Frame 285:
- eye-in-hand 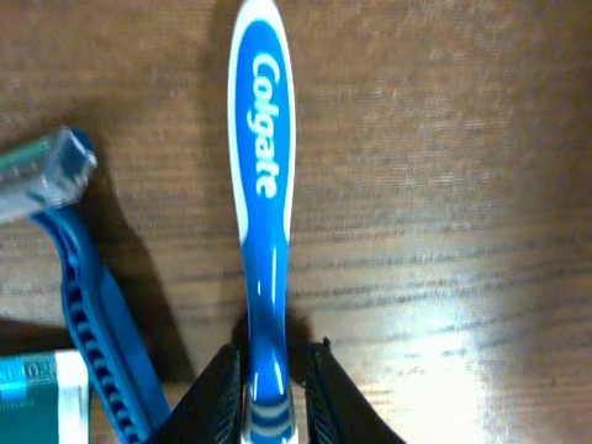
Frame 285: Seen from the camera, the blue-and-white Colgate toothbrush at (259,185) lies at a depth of 76 mm.
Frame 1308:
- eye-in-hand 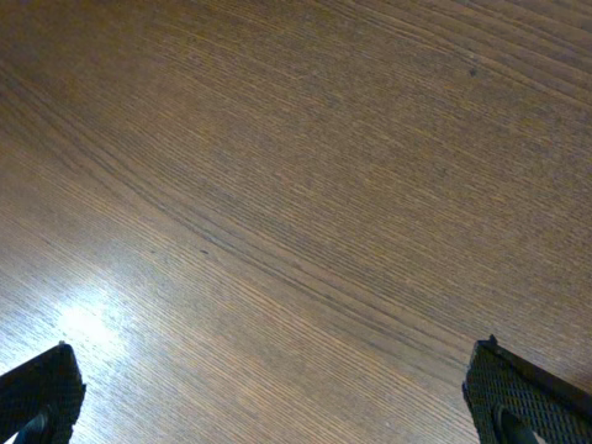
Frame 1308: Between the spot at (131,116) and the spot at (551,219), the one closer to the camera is the spot at (551,219).
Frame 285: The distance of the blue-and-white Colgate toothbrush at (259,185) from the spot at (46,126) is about 47 mm.
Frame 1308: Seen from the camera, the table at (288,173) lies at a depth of 253 mm.
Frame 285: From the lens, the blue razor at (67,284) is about 79 mm away.
